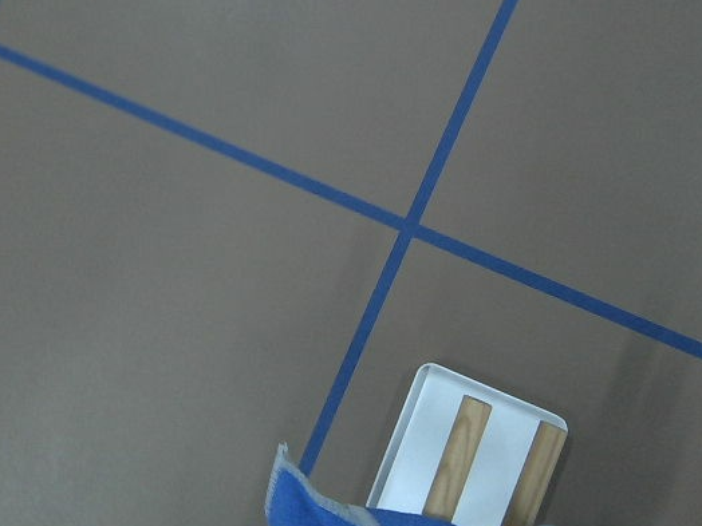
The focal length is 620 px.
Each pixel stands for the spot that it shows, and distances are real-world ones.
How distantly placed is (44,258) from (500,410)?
0.36 m

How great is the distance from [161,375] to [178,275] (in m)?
0.08

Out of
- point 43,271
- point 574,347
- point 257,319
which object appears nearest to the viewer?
point 574,347

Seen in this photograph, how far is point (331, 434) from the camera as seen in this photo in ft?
1.46

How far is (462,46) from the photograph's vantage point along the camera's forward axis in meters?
0.46

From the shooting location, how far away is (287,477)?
19.6 centimetres

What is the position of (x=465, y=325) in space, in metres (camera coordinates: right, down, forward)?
(0.080, 0.044, 0.438)

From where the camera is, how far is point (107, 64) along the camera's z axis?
0.50m

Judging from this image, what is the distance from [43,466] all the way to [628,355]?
434 mm

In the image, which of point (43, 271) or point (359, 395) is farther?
point (43, 271)

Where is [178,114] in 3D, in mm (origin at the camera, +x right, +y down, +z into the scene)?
(-135, -117, 488)

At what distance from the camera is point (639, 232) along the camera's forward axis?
0.43 m

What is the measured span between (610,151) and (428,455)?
0.25 metres

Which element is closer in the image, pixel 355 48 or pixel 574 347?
pixel 574 347

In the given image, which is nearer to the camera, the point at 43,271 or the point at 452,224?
the point at 452,224

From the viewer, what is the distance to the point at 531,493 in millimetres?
321

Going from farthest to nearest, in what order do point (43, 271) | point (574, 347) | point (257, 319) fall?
1. point (43, 271)
2. point (257, 319)
3. point (574, 347)

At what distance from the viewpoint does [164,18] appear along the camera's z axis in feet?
1.64

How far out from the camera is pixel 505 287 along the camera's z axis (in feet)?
1.43

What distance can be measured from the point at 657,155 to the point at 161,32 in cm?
38.7

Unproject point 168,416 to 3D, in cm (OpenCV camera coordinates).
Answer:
(-13.5, 11.4, 46.5)

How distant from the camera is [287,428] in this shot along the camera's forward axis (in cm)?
45.1

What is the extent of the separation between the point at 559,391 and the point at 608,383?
0.03 metres
